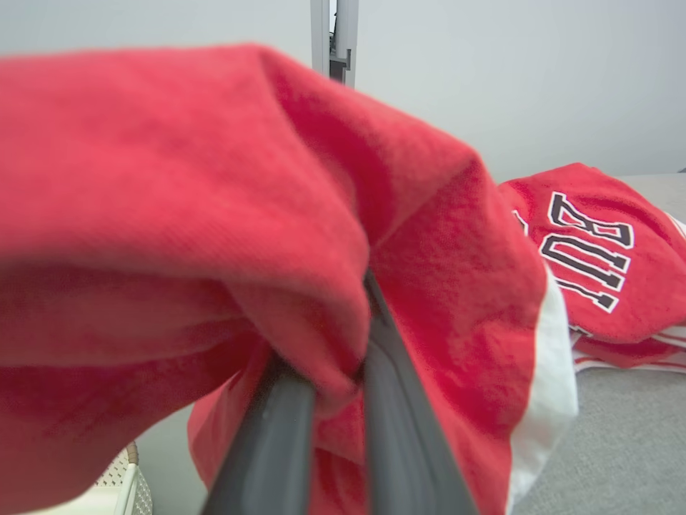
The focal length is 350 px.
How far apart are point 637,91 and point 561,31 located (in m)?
0.30

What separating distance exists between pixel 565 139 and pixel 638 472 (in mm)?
830

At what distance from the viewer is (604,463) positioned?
0.20m

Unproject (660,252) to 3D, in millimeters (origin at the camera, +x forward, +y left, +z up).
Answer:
(229, -216, 3)

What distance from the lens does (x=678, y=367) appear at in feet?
0.78

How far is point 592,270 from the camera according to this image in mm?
237

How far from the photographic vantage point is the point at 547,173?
11.77 inches

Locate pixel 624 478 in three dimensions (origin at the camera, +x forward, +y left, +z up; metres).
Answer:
(0.189, -0.159, -0.125)

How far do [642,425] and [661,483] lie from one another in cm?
3.4

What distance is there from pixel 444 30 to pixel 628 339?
1.995 ft

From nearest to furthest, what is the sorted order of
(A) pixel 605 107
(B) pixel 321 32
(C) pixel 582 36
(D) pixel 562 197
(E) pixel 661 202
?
(D) pixel 562 197
(E) pixel 661 202
(B) pixel 321 32
(C) pixel 582 36
(A) pixel 605 107

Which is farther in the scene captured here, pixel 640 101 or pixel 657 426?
pixel 640 101

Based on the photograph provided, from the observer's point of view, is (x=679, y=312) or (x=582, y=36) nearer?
(x=679, y=312)

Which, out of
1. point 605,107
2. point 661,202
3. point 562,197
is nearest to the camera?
point 562,197

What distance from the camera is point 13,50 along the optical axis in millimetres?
455

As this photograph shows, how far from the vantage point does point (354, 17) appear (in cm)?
56.5

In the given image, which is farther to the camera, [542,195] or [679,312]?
[542,195]

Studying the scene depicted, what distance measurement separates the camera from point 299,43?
56.4cm

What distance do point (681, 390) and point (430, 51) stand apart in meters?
0.62

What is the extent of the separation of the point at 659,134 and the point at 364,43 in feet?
2.78

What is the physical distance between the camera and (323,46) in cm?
57.9

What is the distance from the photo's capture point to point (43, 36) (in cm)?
46.8

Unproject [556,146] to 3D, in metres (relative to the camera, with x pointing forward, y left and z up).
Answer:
(0.825, -0.512, 0.266)
